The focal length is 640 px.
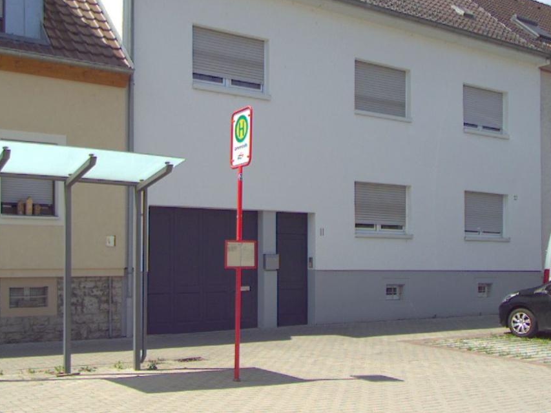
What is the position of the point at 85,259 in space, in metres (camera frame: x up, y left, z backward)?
(-0.95, 3.57, -11.55)

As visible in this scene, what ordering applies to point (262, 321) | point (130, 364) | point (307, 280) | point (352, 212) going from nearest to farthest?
point (130, 364)
point (262, 321)
point (307, 280)
point (352, 212)

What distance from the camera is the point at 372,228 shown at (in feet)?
53.9

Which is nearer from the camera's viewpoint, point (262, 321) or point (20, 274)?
point (20, 274)

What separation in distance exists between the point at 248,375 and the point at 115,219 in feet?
15.8

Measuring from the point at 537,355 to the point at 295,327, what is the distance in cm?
521

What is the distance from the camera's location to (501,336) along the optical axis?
13595mm

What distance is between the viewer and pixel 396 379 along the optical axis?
8734mm

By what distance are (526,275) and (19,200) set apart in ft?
49.2

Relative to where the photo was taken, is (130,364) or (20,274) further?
(20,274)

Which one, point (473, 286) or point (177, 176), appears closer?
point (177, 176)

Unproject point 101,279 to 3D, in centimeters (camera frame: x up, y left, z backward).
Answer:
(-132, 331, -1174)

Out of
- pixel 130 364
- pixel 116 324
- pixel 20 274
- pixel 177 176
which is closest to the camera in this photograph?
pixel 130 364

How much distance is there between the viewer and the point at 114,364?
9.23 meters

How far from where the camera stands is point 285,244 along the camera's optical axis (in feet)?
48.4

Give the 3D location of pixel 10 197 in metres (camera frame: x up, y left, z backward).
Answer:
(0.17, 4.78, -11.03)

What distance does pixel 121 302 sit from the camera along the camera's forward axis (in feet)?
39.4

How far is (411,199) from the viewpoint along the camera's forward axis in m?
17.1

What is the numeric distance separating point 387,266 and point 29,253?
9049 millimetres

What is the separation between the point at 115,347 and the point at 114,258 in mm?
1693

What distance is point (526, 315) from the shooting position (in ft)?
44.4

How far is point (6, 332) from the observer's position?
10.6 m

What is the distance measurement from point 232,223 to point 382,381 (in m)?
6.31
